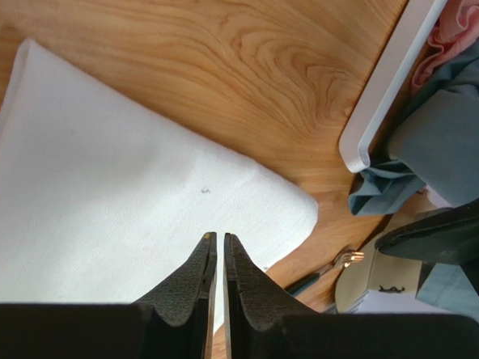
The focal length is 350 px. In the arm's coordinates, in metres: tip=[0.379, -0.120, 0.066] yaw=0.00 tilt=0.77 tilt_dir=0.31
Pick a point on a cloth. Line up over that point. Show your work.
Cloth: pixel (103, 187)
Going straight down, the gripper lands at: (155, 188)
Error right in the image ≈ -0.026 m
Error up in the image ≈ 0.012 m
Image right, in the arm's axes = (cos(yaw), sin(yaw)) = (cos(0.00), sin(0.00)) = (1.000, 0.000)
Image up, in the arm's axes = (-sin(yaw), cos(yaw)) = (0.000, 1.000)
Move = error right × image right + error up × image up = -0.026 × (1.000, 0.000) + 0.012 × (0.000, 1.000) = (-0.026, 0.012) m
New position = tip + move = (0.379, -0.120) + (-0.026, 0.012) = (0.353, -0.108) m
Length of the move = √((-0.026)² + 0.012²) = 0.029 m
Lined up to begin with (within 0.02 m)? 0.029 ≥ 0.02, so no
